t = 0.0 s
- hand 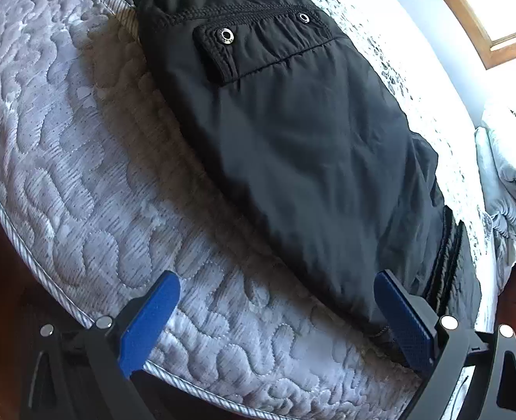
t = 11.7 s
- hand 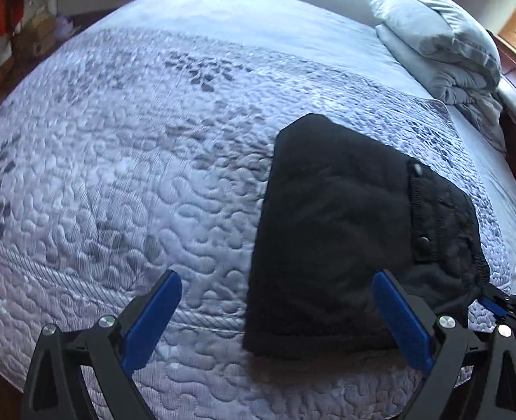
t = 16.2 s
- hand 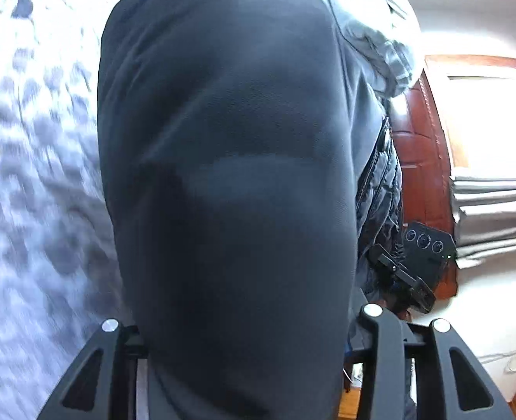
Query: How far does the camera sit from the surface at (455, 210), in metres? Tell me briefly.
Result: About 1.058 meters.
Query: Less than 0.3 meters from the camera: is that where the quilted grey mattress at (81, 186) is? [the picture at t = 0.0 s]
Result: Yes.
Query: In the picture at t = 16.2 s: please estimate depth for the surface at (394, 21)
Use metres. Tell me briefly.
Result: Close to 0.552 meters.
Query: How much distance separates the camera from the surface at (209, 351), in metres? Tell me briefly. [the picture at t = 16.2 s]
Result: Somewhere near 0.065 meters.
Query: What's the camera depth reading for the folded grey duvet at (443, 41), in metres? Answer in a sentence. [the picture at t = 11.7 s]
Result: It's about 0.584 meters away.
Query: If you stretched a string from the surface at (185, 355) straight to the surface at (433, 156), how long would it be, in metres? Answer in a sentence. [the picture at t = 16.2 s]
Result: It comes to 1.579 meters.
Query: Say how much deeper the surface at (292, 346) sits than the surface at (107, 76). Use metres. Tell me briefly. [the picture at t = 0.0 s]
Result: About 0.037 meters further away.
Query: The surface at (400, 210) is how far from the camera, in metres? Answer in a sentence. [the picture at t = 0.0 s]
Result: It's roughly 0.200 meters from the lens.
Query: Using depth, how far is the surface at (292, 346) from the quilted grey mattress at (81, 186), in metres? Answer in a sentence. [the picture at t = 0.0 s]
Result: It comes to 0.189 meters.
